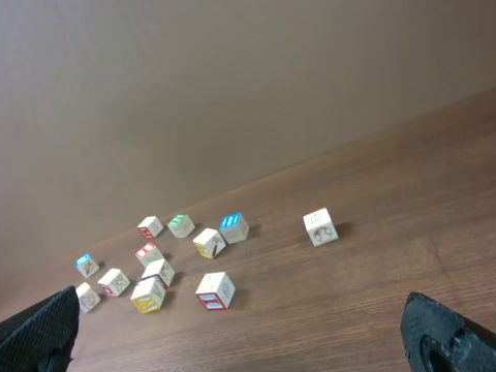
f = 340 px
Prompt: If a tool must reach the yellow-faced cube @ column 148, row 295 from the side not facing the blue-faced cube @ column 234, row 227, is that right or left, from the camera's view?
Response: left

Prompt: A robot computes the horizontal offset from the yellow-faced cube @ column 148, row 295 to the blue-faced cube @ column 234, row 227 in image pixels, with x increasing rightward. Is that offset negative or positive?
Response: positive

